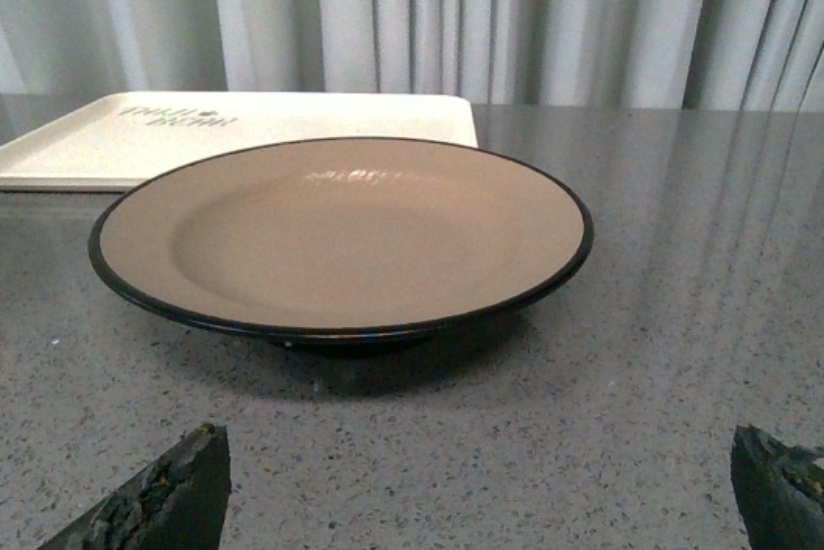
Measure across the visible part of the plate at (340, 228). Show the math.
Real size ~ 20.8 cm
Edges: (89, 243), (592, 243)
Apparent size = 592 - 89 = 503 px
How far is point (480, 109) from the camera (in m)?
0.649
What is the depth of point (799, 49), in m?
0.616
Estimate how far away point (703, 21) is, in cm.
64.5
